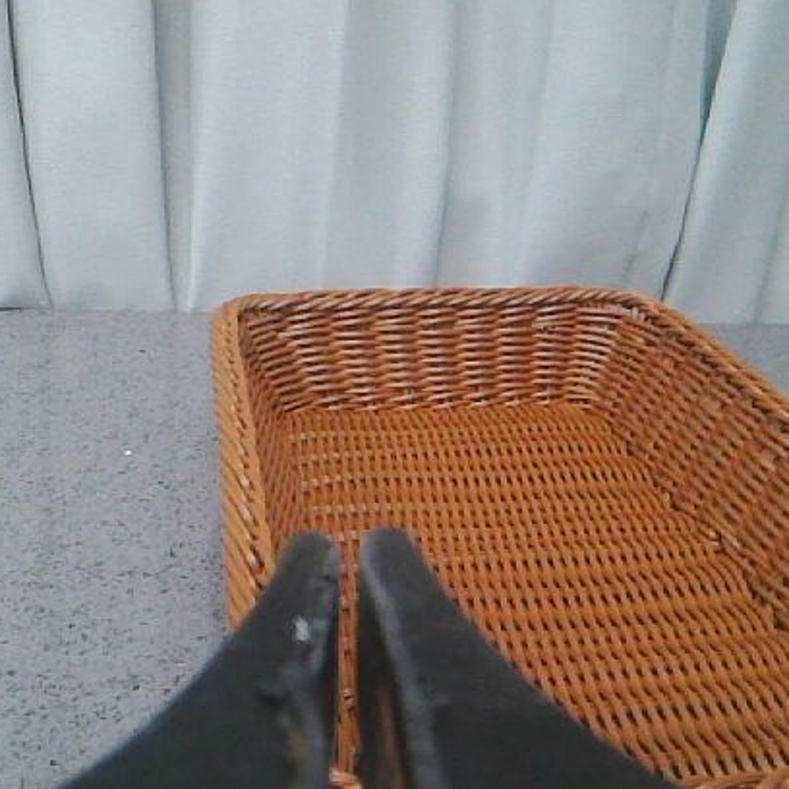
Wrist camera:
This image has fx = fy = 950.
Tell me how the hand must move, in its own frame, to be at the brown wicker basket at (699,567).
right 14.6 centimetres, then down 13.7 centimetres, then forward 23.5 centimetres
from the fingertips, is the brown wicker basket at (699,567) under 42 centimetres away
yes
